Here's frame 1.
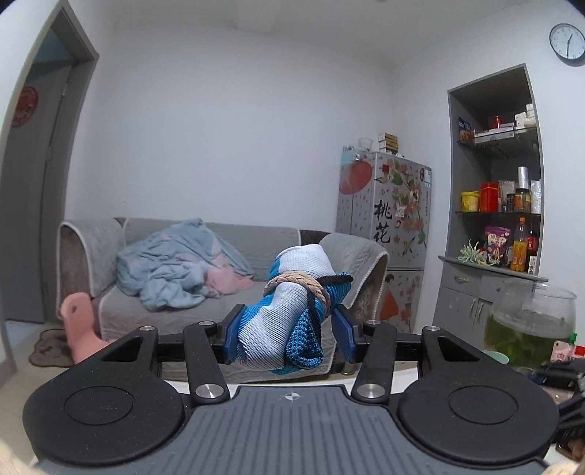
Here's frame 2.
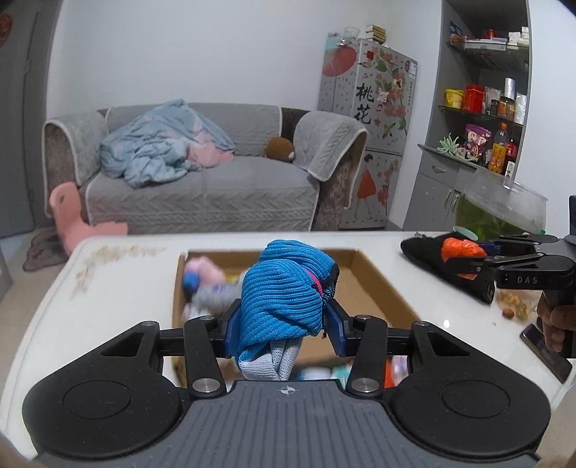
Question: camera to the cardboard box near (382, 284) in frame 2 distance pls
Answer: 0.42 m

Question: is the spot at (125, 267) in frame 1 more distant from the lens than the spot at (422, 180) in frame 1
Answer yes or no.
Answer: no

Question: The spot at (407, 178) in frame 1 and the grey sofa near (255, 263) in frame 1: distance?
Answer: 1.11 m

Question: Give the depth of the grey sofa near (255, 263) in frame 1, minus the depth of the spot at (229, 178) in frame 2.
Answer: 0.47 m

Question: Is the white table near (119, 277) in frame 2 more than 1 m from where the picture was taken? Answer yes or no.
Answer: no

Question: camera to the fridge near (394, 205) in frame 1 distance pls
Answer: 1.58 m

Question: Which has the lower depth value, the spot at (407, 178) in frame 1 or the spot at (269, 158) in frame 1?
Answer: the spot at (407, 178) in frame 1

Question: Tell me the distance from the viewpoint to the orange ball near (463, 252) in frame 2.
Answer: 0.23 m

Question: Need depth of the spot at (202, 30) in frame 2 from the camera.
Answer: 1.29 m

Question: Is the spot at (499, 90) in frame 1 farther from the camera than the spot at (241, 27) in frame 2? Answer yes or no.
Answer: no

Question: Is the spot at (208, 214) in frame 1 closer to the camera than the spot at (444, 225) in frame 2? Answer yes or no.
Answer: no

